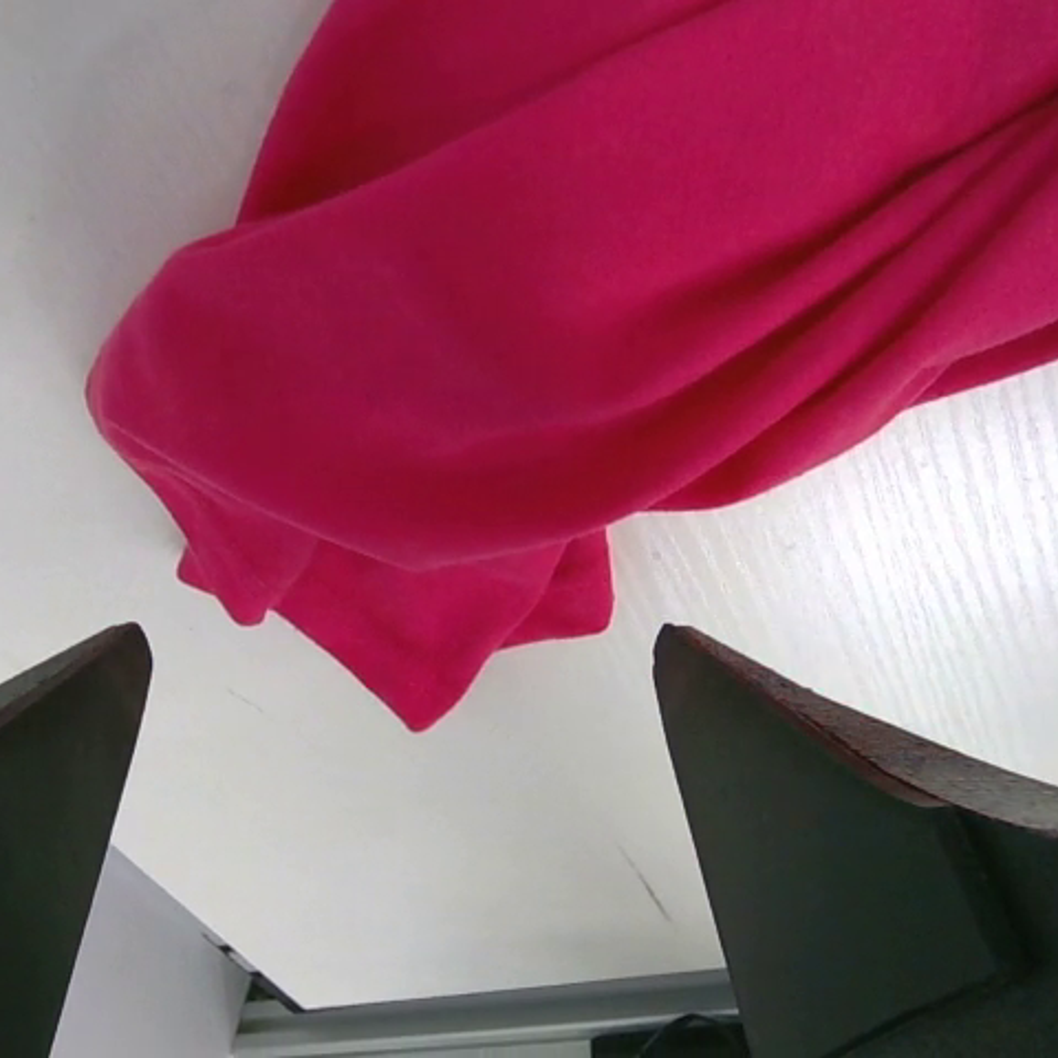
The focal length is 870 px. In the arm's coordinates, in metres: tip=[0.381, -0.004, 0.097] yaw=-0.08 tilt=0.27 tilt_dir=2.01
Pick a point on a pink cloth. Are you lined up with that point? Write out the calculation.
Pink cloth: pixel (569, 265)
Spot straight below the gripper: (423, 518)
Offset right in the image ≈ 0.025 m
Offset up in the image ≈ 0.052 m
Image right, in the arm's axes = (cos(yaw), sin(yaw)) = (cos(-0.08), sin(-0.08)) = (0.997, -0.080)
Image up, in the arm's axes = (-sin(yaw), cos(yaw)) = (0.080, 0.997)
Move = offset right × image right + offset up × image up = 0.025 × (0.997, -0.080) + 0.052 × (0.080, 0.997) = (0.029, 0.050) m
Goal = tip + move = (0.381, -0.004) + (0.029, 0.050) = (0.410, 0.046) m
Distance to move = √(0.029² + 0.050²) = 0.058 m
Lined up (within 0.02 m)? 0.058 ≥ 0.02, so no
